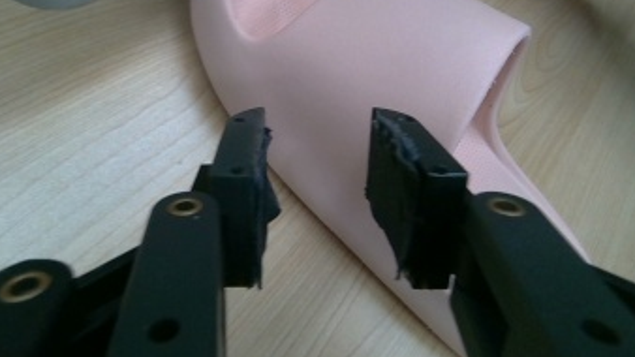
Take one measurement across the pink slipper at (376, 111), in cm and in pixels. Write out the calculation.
Actual span ≈ 10.3 cm
Edges: (296, 192), (484, 5)
Apparent span = √((484 - 296)² + (192 - 5)²) = 265 px
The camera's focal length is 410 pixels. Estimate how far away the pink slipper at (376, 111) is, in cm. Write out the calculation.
Distance = focal length × actual span / apparent span = 410 × 10.3 / 265 = 15.9 cm
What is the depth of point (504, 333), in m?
0.06
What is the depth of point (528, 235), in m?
0.07
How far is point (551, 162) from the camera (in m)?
0.25
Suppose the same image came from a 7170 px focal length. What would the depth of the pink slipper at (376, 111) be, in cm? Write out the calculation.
Distance = focal length × actual span / apparent span = 7170 × 10.3 / 265 = 278.7 cm
